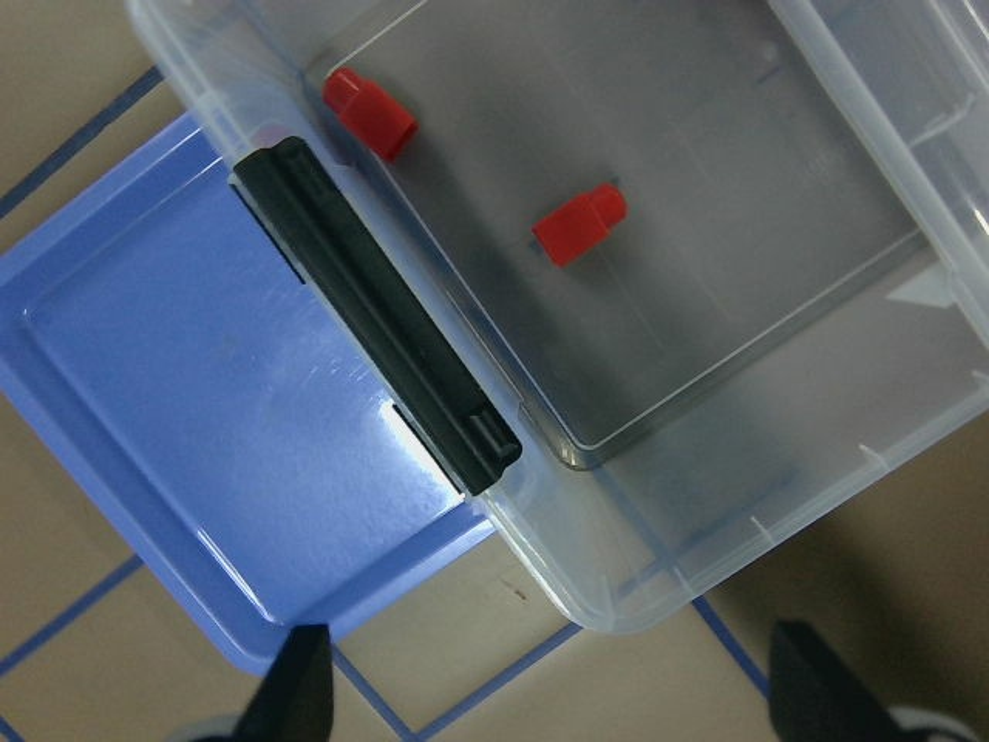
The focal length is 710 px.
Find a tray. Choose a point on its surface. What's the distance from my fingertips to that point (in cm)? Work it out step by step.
Where the fingertips would meet: at (553, 630), depth ≈ 16.0 cm
Tray: at (203, 416), depth ≈ 49.9 cm
Forward = object depth − fingertip depth = 49.9 − 16.0 = 33.9 cm
Right of the fingertips ≈ -22.0 cm
Down from the fingertips ≈ -2.6 cm
Straight-line distance = √(forward² + right² + down²) = √(33.9² + (-22.0)² + (-2.6)²) = 40.5 cm
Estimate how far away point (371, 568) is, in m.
0.519
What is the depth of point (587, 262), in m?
0.483
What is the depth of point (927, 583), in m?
0.527
